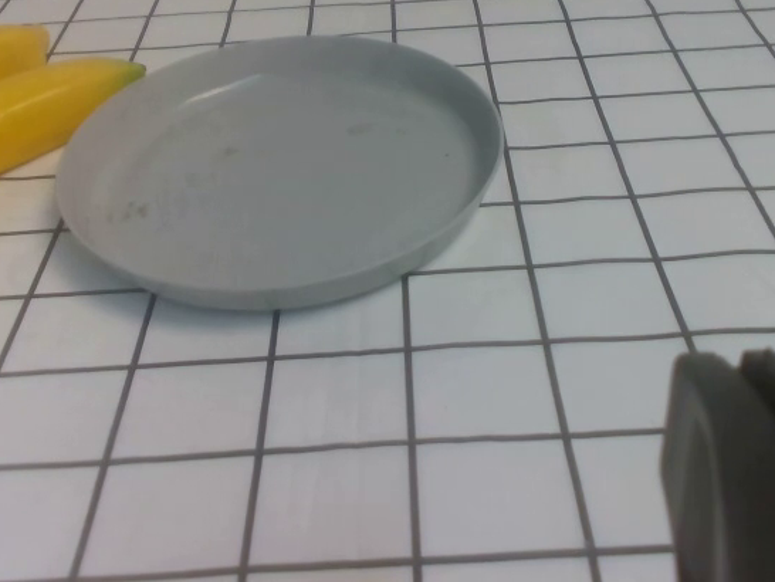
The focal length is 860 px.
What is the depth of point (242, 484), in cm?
26.6
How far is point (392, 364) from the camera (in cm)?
29.9
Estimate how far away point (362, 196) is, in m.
0.371
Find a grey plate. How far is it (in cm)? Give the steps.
Position in the image: (287, 162)
Opposite edges: (54, 197), (502, 152)
Apparent size = sqrt((502 - 54)^2 + (197 - 152)^2) = 450 px
Physical size: about 18.8 cm
Distance from the camera = focal length * physical size / apparent size = 860 * 18.8 / 450 = 35.9 cm
